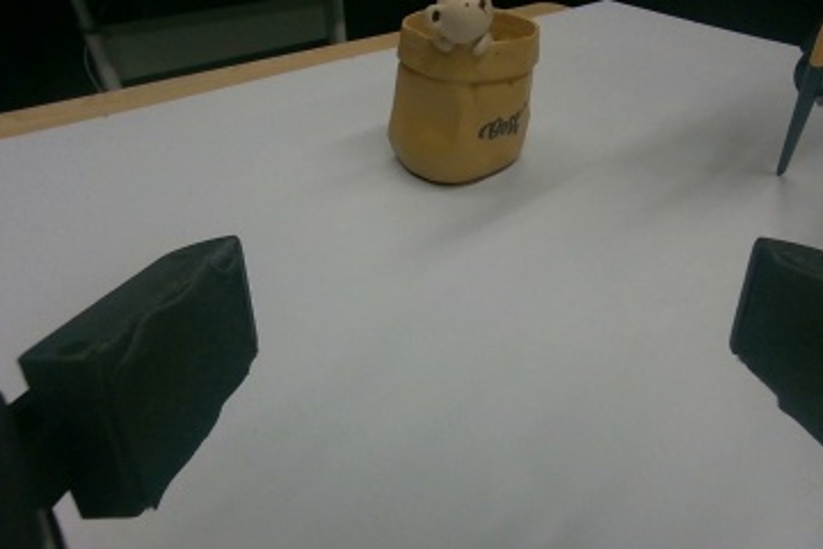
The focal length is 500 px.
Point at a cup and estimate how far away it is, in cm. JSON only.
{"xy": [465, 97], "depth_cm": 25.7}
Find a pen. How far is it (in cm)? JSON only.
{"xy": [798, 113], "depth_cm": 26.3}
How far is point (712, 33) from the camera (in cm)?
56.5
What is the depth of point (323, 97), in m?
0.378
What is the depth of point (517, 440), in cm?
17.0
